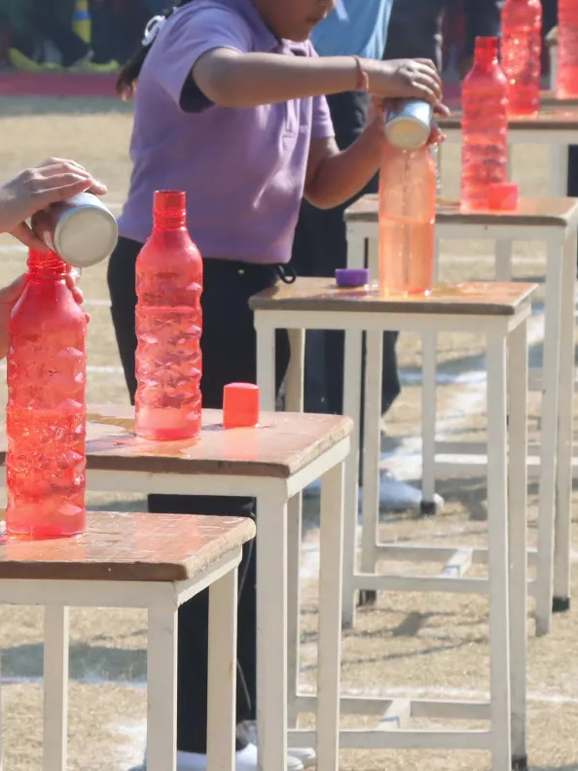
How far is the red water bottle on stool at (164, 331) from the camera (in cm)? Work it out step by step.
Edge pixels: (171, 191), (166, 440)
Real size across the view ≈ 38.4 cm
Size in pixels = √((171 − 166)² + (440 − 191)²) = 249 px
Focal length ≈ 5210 px
Depth = focal length × real size / size in pixels = 5210 × 38.4 / 249 = 803.5 cm
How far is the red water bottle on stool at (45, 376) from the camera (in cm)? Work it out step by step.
Edge pixels: (48, 251), (45, 539)
Real size across the view ≈ 37.0 cm
Size in pixels = √((48 − 45)² + (539 − 251)²) = 288 px
Depth = focal length × real size / size in pixels = 5210 × 37.0 / 288 = 669.3 cm
